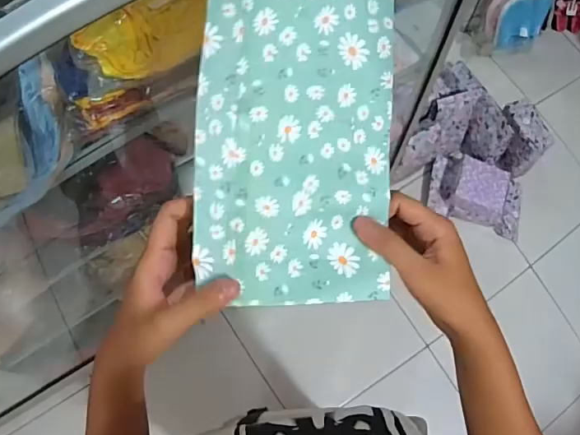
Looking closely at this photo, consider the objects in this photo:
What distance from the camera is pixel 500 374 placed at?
1.086ft

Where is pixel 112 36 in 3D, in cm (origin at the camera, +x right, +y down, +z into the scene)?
(-19.9, -20.7, 52.1)

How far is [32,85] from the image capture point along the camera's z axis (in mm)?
481

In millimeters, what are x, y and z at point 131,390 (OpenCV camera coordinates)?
(-109, 117, 319)

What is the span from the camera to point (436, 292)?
0.331m

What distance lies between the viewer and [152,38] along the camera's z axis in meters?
0.512

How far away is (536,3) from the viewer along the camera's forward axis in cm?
129.8

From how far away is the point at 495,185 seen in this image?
1.338m

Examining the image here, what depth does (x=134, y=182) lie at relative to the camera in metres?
0.732

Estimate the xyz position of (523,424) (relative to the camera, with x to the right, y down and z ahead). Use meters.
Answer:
(0.176, 0.153, 0.328)

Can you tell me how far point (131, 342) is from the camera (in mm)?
312

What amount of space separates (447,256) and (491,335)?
0.220 feet

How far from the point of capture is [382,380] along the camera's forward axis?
1.243m
